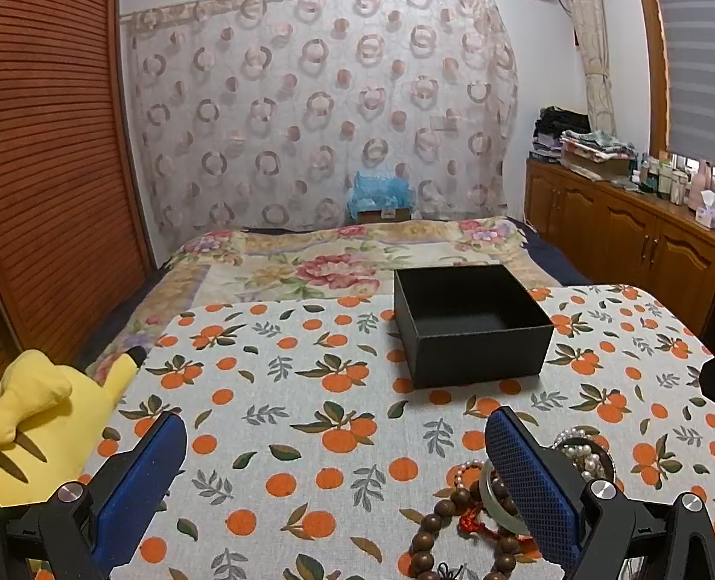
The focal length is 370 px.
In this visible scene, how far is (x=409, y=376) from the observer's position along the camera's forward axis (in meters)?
0.331

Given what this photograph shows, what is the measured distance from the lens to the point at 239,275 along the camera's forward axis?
1.214 m

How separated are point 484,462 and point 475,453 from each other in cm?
1.2

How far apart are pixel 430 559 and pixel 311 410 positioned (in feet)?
0.526

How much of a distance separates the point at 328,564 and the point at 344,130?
6.989 feet

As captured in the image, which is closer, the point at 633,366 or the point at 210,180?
the point at 633,366

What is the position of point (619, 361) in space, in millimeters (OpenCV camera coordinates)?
(285, 72, 322)

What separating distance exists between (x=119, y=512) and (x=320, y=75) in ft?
7.204

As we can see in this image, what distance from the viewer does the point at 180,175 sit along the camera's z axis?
6.512 ft

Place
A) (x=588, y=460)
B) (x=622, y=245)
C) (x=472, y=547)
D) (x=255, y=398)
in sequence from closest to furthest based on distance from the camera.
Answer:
1. (x=472, y=547)
2. (x=588, y=460)
3. (x=255, y=398)
4. (x=622, y=245)

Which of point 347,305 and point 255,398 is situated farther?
point 347,305

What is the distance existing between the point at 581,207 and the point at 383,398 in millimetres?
1865

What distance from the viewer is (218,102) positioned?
1.832 meters

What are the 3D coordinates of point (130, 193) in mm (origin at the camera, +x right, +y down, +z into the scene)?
(-798, -354, 1111)

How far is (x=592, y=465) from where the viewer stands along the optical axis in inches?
7.87

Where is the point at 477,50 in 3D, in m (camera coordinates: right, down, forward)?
(0.732, -1.431, 1.802)

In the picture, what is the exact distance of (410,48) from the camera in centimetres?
180.4

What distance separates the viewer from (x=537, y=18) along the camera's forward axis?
1704 mm

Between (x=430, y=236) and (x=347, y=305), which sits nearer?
(x=347, y=305)

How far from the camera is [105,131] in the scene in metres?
0.922

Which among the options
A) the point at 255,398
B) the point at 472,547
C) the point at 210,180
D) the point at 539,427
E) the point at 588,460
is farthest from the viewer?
the point at 210,180

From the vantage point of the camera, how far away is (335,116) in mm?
1964

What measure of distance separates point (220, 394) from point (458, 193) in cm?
212.0
